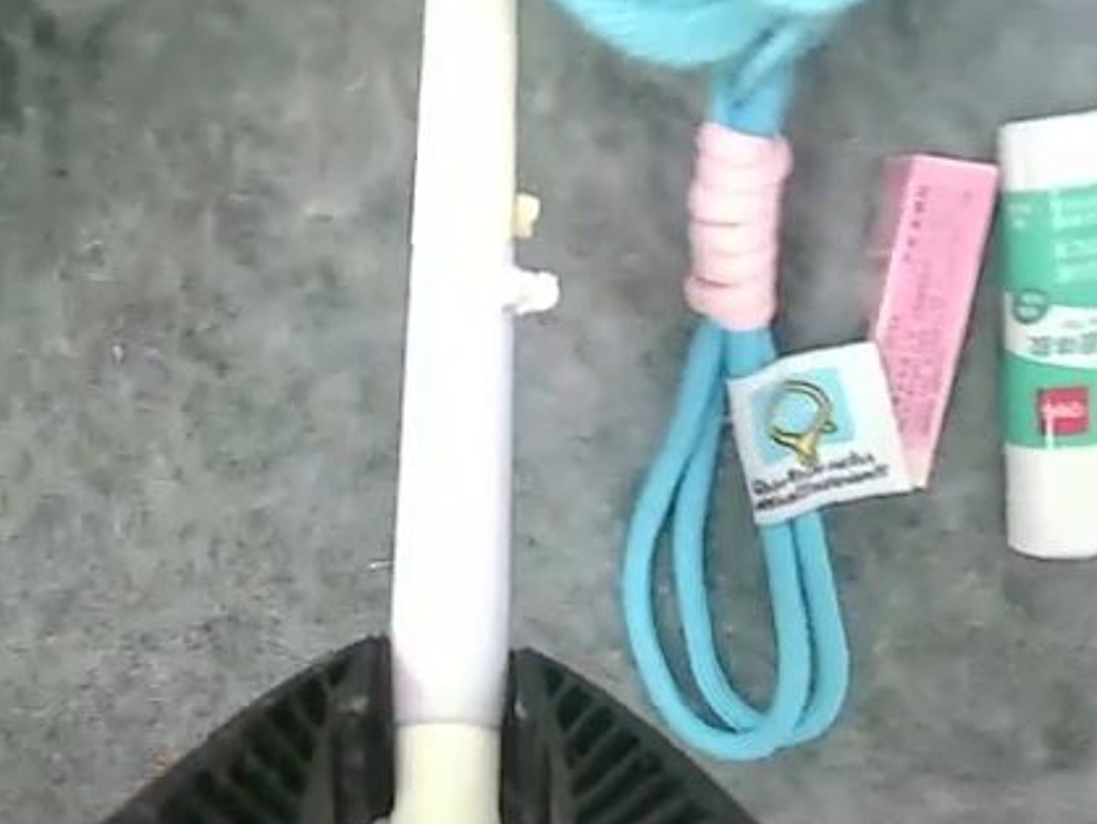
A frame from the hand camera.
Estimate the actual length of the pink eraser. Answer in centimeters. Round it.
5

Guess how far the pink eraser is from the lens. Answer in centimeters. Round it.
21

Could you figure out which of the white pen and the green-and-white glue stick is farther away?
green-and-white glue stick

